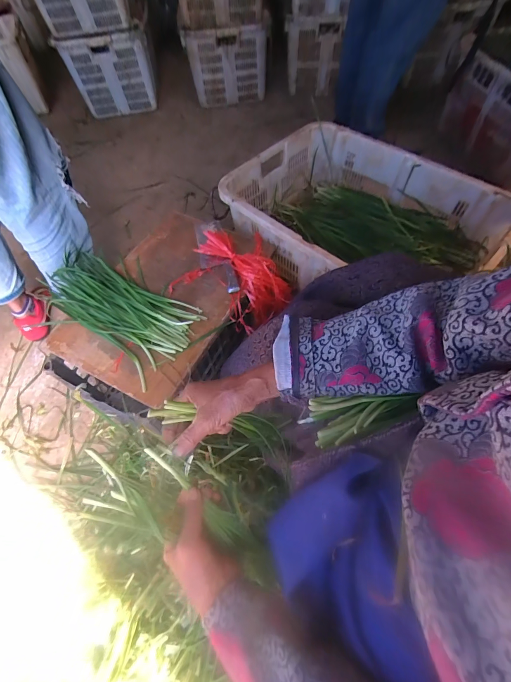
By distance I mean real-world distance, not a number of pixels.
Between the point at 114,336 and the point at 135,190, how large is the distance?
119.8 cm

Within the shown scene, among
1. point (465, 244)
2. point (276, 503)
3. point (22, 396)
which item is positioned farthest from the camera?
point (22, 396)

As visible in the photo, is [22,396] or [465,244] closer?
[465,244]

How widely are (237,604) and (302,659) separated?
0.076 metres

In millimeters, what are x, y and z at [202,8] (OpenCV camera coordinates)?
(-305, -1891, 1746)

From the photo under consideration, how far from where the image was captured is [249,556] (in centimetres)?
38.0

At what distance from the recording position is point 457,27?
1.601 m

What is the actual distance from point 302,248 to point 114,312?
1.560ft

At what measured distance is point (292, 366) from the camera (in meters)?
0.376

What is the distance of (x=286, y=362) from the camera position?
0.380m

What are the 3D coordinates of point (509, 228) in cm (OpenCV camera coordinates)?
(64.8, -28.7, 78.2)

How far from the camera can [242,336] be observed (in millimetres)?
827

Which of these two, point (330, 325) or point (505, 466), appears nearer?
point (505, 466)

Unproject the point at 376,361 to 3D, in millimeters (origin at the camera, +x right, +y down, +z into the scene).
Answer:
(145, 24, 365)

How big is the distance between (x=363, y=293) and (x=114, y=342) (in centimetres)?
53.8

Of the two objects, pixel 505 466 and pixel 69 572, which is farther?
pixel 69 572

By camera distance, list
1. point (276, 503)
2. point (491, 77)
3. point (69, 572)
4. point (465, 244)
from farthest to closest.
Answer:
point (491, 77) > point (465, 244) > point (69, 572) > point (276, 503)

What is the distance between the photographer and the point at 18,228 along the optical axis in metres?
0.759

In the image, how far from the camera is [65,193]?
805 millimetres

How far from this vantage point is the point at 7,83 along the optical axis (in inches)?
24.53

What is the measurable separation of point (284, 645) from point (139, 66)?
264.5cm

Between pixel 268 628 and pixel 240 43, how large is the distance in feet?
8.625

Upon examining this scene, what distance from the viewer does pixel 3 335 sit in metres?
1.101
